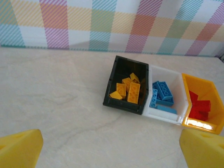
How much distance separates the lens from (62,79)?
0.472 m

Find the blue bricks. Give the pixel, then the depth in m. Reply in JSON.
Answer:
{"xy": [161, 92], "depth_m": 0.449}

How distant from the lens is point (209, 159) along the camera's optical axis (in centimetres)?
6.7

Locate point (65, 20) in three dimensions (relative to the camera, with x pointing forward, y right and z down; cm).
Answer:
(51.4, -16.9, -24.1)

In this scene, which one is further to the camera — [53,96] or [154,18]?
[154,18]

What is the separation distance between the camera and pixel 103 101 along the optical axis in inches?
15.87

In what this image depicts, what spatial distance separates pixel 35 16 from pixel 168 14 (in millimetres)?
514

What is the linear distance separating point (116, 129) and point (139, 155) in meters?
0.089

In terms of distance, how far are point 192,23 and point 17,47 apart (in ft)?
2.497

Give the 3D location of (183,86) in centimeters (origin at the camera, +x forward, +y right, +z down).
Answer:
(44.1, 23.9, 0.7)

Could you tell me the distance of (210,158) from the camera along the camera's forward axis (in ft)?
0.218

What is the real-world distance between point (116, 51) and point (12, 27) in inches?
16.68

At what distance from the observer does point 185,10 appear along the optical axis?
1.840ft

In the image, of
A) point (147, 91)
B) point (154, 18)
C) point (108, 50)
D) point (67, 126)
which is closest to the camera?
point (67, 126)

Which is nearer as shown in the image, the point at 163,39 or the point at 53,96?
the point at 53,96

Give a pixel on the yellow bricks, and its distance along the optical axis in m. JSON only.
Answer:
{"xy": [130, 90], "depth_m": 0.440}

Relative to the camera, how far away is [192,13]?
1.894 ft

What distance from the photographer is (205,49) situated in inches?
29.39

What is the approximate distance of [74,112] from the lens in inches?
15.80
